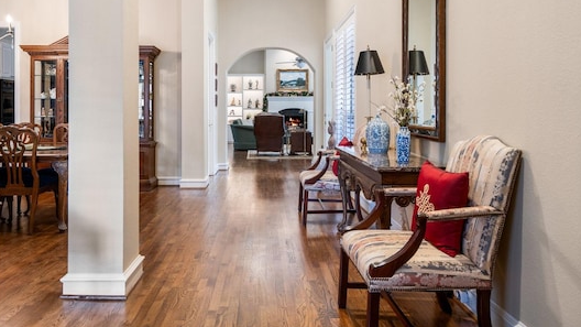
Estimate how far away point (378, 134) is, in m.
3.473
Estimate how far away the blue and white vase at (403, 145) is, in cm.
308.6
